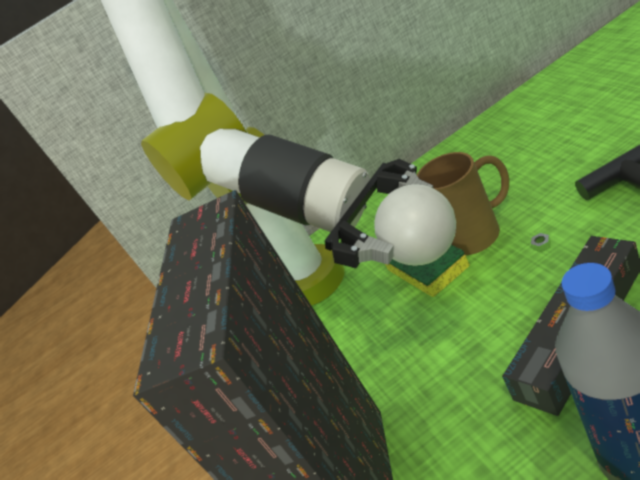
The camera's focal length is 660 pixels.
Q: Distance, the box at column 251, row 361 to the bottle at column 603, row 367, in cm? Roughly is fine. Digits only.
A: 23
Q: What distance is point column 122, row 407 from the camera at, in cm? Roughly is fine. Digits only.
A: 244
Q: Depth estimate for the ball at column 416, row 224, please. [cm] Roughly is fine. Digits only.
A: 51
